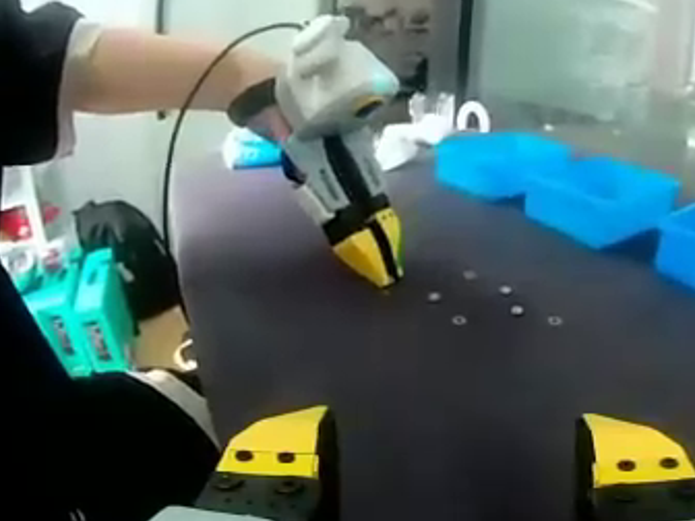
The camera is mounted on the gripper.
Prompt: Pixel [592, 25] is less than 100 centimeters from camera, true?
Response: Yes

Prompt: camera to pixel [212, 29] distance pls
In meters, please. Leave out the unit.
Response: 1.549

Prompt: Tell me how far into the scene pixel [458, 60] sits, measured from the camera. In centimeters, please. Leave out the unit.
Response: 92.2

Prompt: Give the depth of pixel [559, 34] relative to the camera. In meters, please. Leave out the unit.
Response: 0.689

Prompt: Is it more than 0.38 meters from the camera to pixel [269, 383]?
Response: No

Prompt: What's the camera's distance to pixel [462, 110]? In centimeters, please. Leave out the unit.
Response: 94.9

